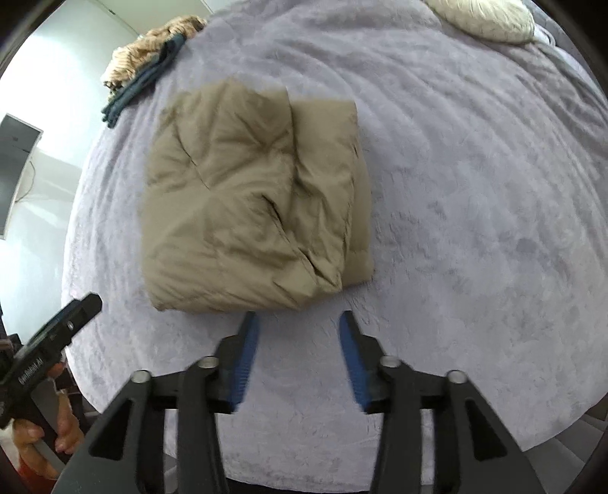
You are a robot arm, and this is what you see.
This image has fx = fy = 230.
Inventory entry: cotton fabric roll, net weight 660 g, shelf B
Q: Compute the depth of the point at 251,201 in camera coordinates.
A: 208 mm
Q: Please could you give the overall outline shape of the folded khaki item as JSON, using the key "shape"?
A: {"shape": "roughly rectangular"}
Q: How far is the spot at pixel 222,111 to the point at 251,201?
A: 122 mm
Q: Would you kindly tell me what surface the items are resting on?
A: They are resting on a soft, plush, greyish-lilac cover.
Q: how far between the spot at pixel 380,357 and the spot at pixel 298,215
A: 168 mm
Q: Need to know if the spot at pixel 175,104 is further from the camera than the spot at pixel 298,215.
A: yes
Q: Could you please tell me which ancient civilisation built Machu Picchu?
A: Machu Picchu was built by the Inca civilisation.
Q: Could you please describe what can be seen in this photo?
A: A folded khaki piece of fabric or clothing lies on a soft greyish-lilac cover, with black gripper jaws with blue pads in the foreground. Beige and dark teal fabric sits at the upper left, and a cream cushion-like item is at the top right. At the lower left, a hand is beside a black device.
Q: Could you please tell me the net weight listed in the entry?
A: 660 g
